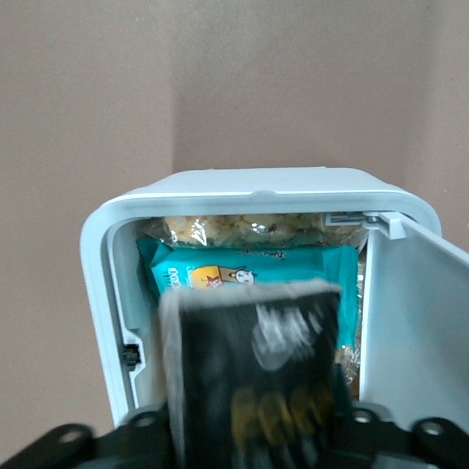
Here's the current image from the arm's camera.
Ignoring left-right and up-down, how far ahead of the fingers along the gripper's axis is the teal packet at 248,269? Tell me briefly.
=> 3.0 cm.
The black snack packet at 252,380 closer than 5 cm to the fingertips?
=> Nope.
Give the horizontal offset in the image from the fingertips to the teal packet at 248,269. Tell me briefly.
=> Best guess: 0.9 cm left.
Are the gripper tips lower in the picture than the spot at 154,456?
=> Nope.
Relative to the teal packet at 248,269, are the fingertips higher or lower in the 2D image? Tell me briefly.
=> In the 2D image, the fingertips appear lower than the teal packet at 248,269.
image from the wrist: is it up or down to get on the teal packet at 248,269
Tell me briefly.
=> Looks like up.
